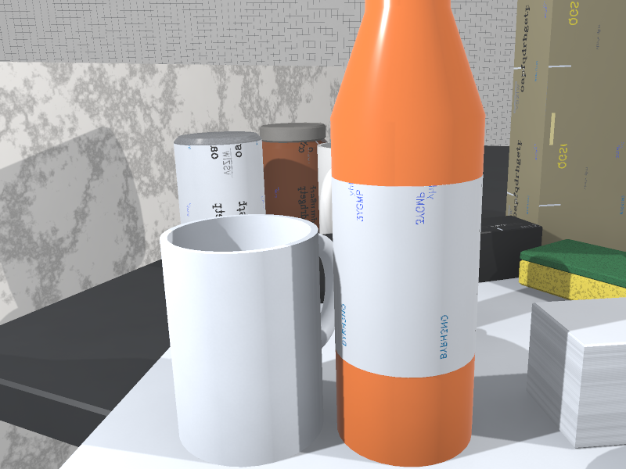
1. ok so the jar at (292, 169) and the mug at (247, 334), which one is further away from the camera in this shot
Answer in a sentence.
Between the jar at (292, 169) and the mug at (247, 334), the greater distance from the camera belongs to the jar.
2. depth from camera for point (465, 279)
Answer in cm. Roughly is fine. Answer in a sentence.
The camera is separated from point (465, 279) by 23 centimetres.
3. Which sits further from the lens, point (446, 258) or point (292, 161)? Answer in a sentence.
Between point (292, 161) and point (446, 258), the greater distance from the camera belongs to point (292, 161).
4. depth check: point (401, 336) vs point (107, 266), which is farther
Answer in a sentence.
Given point (401, 336) and point (107, 266), the farther one from the lens is point (107, 266).
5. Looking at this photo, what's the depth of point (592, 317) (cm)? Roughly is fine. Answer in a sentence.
Along the camera's viewing axis, point (592, 317) is 26 centimetres out.
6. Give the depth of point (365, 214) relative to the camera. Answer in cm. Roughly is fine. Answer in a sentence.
The distance from the camera to point (365, 214) comes out to 22 centimetres.
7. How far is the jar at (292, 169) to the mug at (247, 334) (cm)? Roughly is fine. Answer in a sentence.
Taking depth into account, the jar at (292, 169) and the mug at (247, 334) are 37 centimetres apart.
